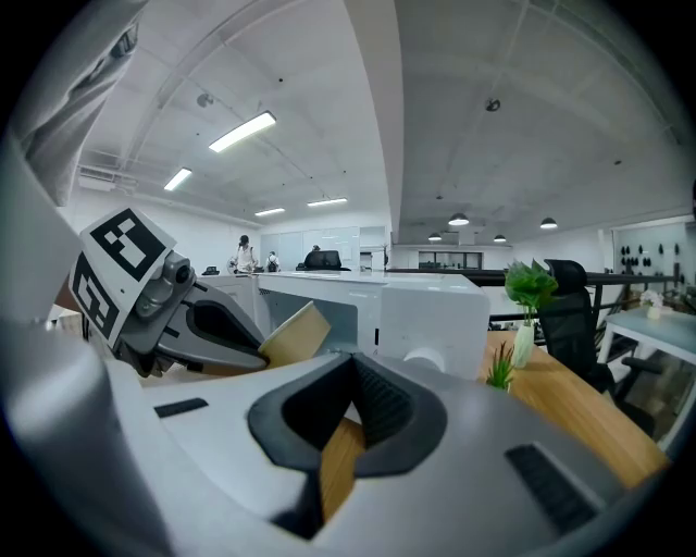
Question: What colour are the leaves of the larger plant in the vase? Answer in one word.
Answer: Green

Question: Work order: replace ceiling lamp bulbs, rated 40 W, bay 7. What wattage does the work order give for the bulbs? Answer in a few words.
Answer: 40 W

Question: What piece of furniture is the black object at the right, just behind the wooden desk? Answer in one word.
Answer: Chair

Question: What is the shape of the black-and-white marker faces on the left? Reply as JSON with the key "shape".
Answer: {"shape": "square"}

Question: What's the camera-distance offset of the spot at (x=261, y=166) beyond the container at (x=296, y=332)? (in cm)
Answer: by 344 cm

